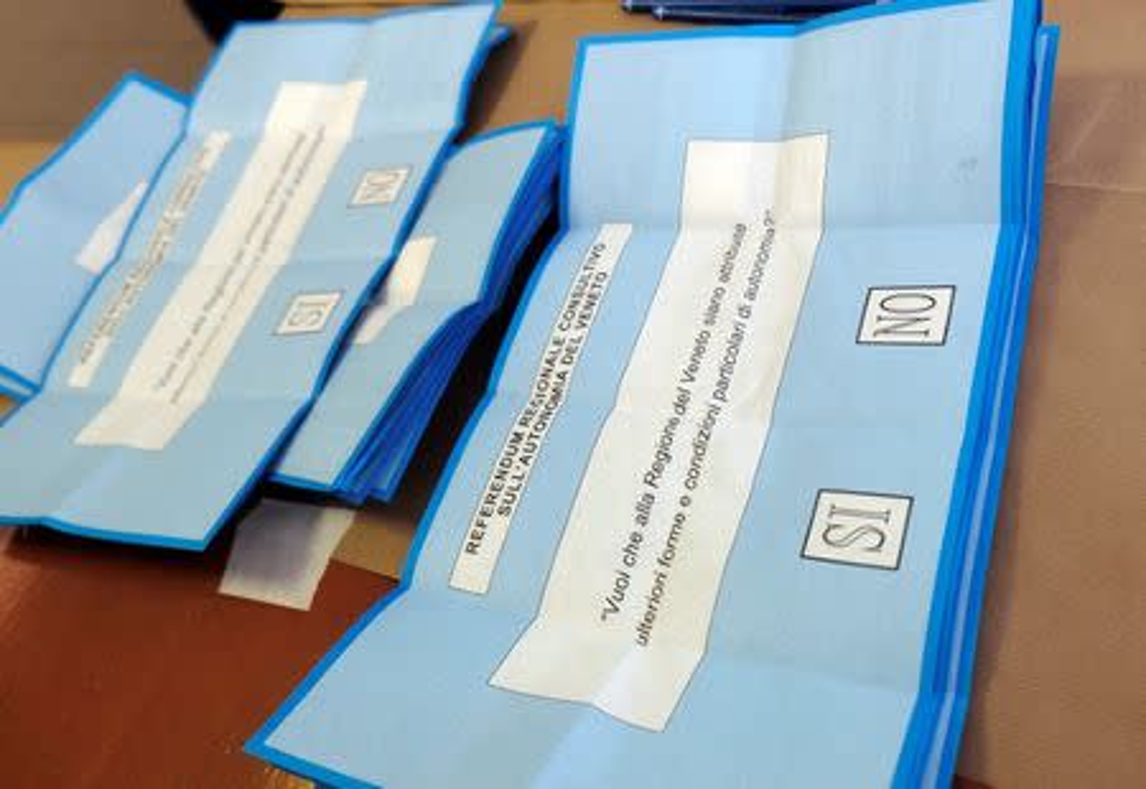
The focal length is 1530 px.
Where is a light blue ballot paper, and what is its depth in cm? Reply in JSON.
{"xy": [426, 311], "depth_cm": 96.5}
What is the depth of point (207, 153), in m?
1.171
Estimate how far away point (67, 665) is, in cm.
93.7
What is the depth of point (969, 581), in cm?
77.1
